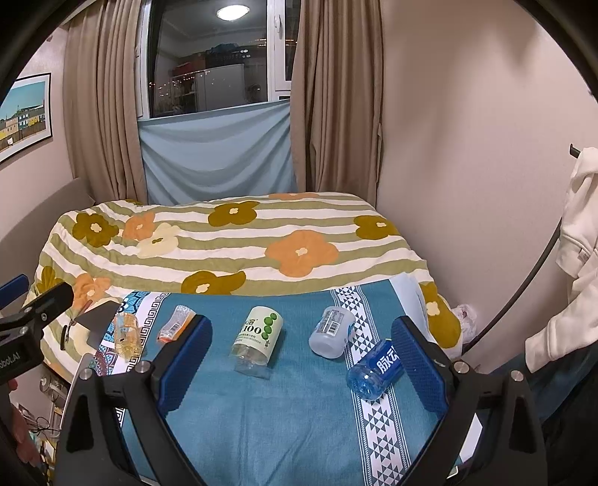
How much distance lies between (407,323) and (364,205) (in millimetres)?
1245

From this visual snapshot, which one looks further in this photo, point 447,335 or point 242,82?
point 242,82

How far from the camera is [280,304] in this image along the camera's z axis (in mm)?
466

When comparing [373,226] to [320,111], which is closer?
[373,226]

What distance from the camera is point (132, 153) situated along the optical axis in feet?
3.701

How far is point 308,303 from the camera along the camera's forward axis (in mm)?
468

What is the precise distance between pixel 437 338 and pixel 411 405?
32.0cm

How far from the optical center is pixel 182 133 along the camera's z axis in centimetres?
122.9

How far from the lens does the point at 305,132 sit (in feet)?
4.208

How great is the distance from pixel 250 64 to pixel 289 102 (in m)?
0.398

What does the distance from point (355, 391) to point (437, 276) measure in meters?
0.823

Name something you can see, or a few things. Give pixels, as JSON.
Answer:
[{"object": "white garment", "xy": [571, 262]}]

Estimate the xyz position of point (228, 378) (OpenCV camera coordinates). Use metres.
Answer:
(-0.117, 0.202, 0.326)

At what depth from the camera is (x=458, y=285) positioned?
2.535 ft

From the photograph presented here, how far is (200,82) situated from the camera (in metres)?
1.099

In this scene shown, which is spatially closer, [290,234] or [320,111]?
[290,234]

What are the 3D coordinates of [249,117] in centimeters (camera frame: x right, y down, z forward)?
(-32.4, -89.3, 127.1)

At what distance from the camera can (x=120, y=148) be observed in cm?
104.4
